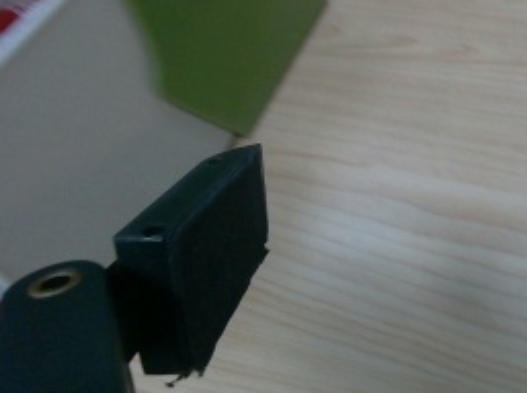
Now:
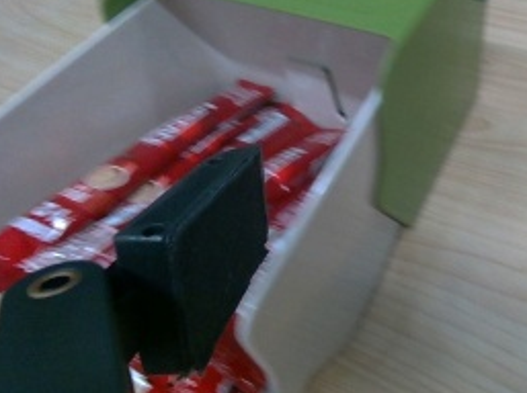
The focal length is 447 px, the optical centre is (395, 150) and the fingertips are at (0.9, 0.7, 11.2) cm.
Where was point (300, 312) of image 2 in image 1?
[39, 201]
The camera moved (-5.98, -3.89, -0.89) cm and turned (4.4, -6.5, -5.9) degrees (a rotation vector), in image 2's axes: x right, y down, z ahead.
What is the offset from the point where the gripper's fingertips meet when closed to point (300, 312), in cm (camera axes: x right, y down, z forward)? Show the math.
In image 1: (39, 201)
Lens distortion: small
With the camera's turn undone = (39, 201) rotated by (-4.4, 6.5, 5.9) degrees = (108, 199)
Parallax in x = 108 - 300 = -192 px
Pixels from centre = 108 - 395 = -287 px
Depth = (focal length × move right - pixels from centre × move ahead) / parallax = (447 × (-5.98) - (-287) × (-0.89)) / (-192) = (-2673.06 - 255.43) / (-192) = -2928.49 / (-192) = 15.3 cm
Right of the camera = (x - centre x) × depth / focal length = (300 - 395) × 15.3 / 447 = -3.3 cm
Down from the camera = (y - centre y) × depth / focal length = (312 - 150) × 15.3 / 447 = 5.5 cm
From the fingertips = (right, down, depth) - fingertips = (-3.3, 5.5, 15.3) - (0.9, 0.7, 11.2) = (-4.2, 4.8, 4.1) cm
If I closed now, would that point be between the fingertips? no
